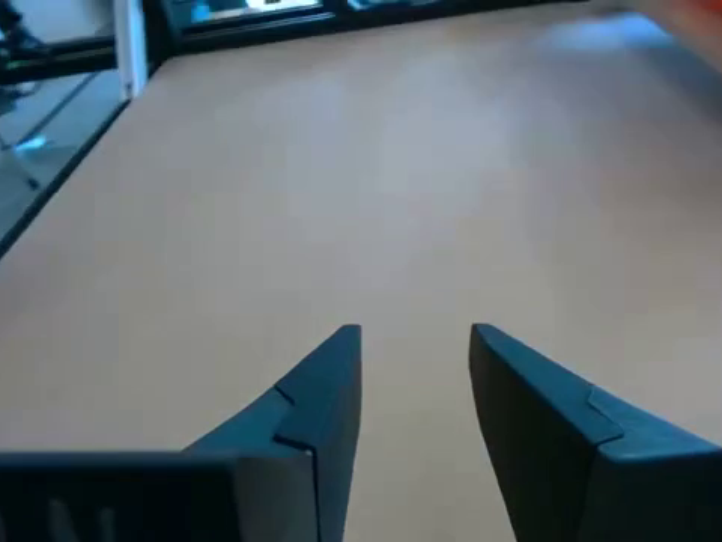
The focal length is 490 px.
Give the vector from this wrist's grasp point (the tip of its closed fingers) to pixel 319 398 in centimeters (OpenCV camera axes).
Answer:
(-2.2, -0.1, -3.8)

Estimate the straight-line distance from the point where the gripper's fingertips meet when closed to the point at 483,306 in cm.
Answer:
14.0

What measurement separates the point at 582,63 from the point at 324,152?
251 mm

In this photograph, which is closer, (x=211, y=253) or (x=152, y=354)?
(x=152, y=354)

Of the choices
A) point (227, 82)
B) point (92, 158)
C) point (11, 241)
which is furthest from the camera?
point (227, 82)

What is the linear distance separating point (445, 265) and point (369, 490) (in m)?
0.13

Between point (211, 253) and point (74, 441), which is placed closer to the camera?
point (74, 441)

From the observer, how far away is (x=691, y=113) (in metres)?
0.34

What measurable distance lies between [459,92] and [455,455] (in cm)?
33.9

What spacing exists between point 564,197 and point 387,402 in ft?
0.57

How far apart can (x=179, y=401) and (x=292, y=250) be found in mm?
111

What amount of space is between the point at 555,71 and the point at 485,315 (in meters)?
0.30

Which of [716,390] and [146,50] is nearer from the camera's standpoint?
[716,390]

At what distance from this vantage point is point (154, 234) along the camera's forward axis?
34.9 centimetres

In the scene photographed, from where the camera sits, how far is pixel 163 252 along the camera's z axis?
0.33 meters

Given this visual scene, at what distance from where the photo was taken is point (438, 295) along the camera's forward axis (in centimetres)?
25.3

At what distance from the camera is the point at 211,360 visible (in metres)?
0.25

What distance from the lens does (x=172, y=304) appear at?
287 millimetres

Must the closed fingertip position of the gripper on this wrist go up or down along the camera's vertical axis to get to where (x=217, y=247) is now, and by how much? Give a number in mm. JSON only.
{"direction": "up", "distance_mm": 34}

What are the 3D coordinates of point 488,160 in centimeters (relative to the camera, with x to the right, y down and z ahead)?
(8.9, -7.8, 34.0)

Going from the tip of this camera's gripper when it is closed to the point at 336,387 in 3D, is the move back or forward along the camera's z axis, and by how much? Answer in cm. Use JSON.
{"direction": "back", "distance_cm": 3.4}

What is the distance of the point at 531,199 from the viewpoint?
29.9cm

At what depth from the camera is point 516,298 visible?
0.792 ft

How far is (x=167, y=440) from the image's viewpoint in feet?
0.72

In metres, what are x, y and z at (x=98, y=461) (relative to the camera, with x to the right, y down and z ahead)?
(-0.019, 0.013, 0.035)

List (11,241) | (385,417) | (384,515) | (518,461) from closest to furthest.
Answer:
(518,461)
(384,515)
(385,417)
(11,241)

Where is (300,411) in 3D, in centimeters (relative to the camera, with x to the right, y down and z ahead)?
(-0.8, 1.9, 6.7)
